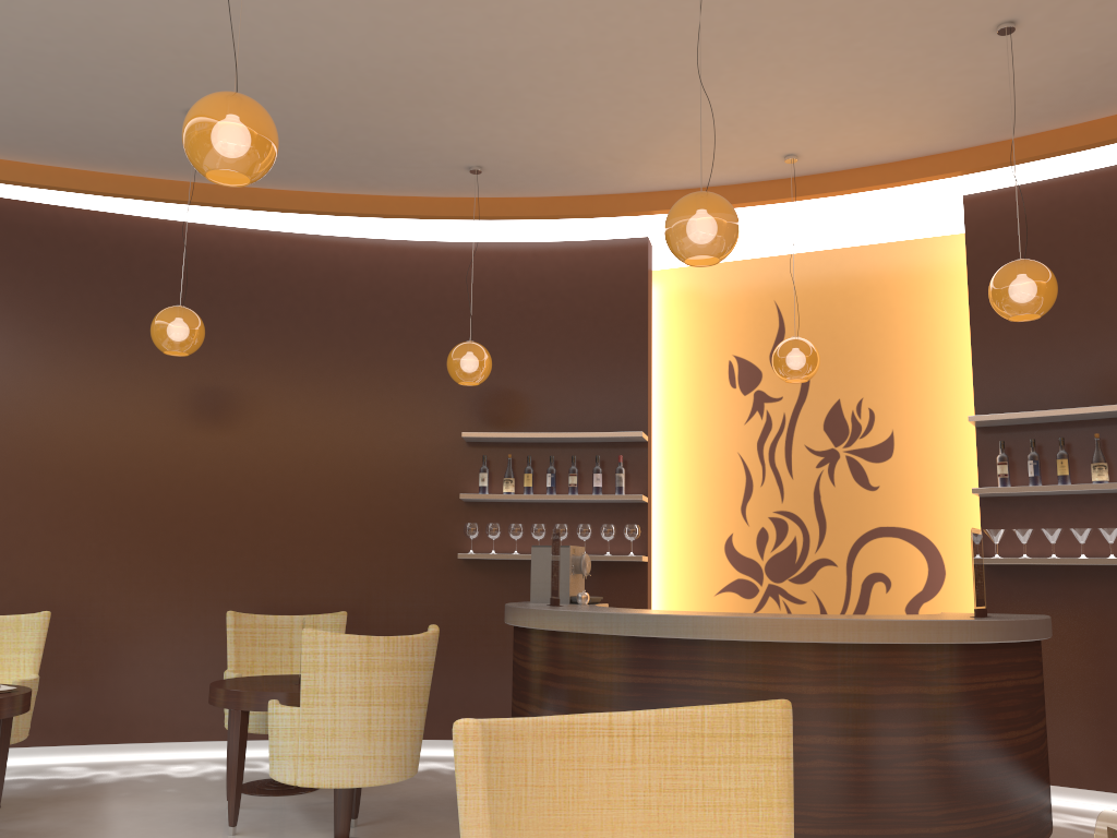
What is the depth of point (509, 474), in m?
7.015
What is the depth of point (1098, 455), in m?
5.606
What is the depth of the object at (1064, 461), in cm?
575.2
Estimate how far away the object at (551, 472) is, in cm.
701.8
